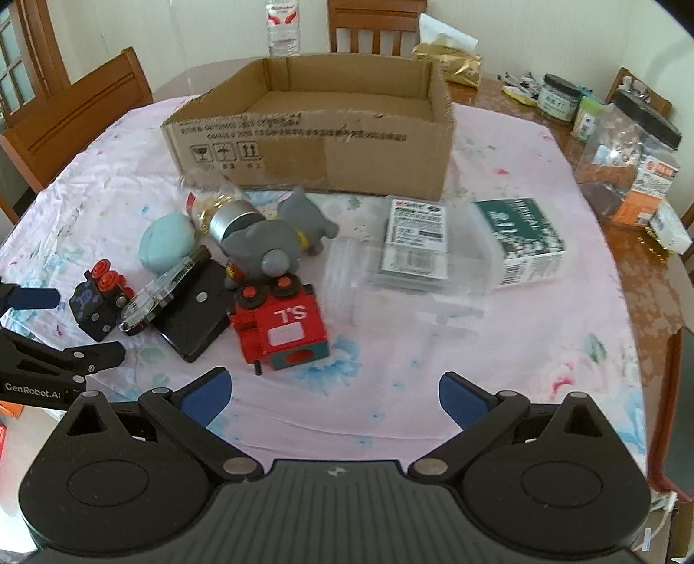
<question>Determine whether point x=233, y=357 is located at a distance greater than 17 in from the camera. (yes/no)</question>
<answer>no</answer>
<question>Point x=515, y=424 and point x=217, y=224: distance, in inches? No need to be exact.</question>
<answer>My estimate is 8 in.</answer>
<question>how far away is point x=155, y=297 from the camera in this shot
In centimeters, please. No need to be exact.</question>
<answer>Somewhere near 20 cm.</answer>
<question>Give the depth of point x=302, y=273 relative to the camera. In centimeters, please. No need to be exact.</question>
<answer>Roughly 23 cm from the viewpoint.</answer>
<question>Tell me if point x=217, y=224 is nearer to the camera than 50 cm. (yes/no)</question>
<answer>yes</answer>
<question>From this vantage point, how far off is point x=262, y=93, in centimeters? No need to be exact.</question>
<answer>Depth: 39 cm.</answer>
